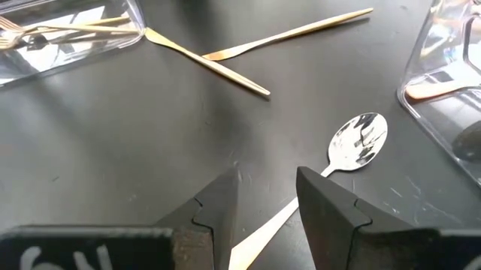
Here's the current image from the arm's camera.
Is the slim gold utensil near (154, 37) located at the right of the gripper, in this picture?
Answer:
no
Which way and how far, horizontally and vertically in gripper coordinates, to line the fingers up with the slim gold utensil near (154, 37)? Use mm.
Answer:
The sideways and vertical offset from the gripper's axis to the slim gold utensil near (154, 37) is 136 mm left and 66 mm up.
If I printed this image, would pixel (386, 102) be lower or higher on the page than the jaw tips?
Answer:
Pixel (386, 102) is higher in the image.
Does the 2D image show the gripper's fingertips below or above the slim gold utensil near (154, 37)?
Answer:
In the 2D image, the gripper's fingertips are below the slim gold utensil near (154, 37).
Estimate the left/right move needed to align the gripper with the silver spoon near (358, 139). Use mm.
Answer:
Roughly 86 mm right for the silver spoon near (358, 139).
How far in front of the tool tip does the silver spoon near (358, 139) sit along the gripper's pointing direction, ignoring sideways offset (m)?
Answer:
I'd say 0.097 m.
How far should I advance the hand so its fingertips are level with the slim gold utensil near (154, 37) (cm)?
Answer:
About 27.2 cm.
